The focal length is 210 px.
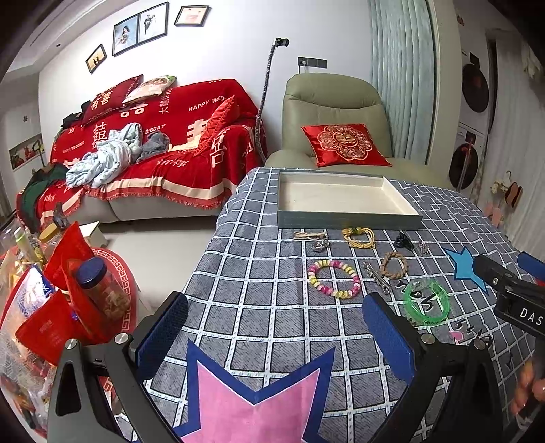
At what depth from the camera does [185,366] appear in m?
0.168

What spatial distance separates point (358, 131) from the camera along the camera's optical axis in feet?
3.527

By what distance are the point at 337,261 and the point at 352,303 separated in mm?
74

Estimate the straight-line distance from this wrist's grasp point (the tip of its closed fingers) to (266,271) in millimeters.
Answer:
157

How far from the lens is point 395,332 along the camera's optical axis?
7.0cm

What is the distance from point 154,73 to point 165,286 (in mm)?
1878

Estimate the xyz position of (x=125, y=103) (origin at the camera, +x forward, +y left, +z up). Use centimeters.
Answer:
(116.5, 124.5, 108.4)

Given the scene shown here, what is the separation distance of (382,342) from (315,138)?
3.876 ft

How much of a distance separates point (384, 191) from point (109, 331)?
2.598ft

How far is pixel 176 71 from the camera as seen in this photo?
4.316 feet

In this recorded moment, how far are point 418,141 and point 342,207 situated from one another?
1.158 m

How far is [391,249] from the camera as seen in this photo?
0.312 m

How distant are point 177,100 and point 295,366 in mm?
1797

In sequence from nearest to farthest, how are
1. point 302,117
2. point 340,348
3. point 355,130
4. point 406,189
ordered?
point 340,348
point 406,189
point 355,130
point 302,117

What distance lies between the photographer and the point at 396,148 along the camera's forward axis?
1.258m

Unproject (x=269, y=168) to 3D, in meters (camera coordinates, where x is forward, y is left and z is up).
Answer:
(0.615, 0.017, 0.197)

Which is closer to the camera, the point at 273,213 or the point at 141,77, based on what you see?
the point at 273,213

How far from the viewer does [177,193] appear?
1.033 m

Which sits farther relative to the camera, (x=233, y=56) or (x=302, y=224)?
(x=233, y=56)

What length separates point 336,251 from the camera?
31.3cm

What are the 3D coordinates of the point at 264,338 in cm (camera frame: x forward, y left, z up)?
(20.3, 1.1, -11.1)

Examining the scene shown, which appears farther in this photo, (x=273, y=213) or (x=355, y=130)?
(x=355, y=130)

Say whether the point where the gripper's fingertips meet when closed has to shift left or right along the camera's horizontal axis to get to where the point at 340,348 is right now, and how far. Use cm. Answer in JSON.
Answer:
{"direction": "right", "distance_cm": 6.8}

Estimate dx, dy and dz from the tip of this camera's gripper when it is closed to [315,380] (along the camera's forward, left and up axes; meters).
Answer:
(0.030, -0.038, -0.104)

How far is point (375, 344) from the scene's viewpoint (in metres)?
0.186

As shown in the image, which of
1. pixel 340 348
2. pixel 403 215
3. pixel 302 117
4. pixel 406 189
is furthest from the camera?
pixel 302 117

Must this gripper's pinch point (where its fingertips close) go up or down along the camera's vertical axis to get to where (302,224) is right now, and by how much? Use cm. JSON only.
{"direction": "up", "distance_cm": 5.1}
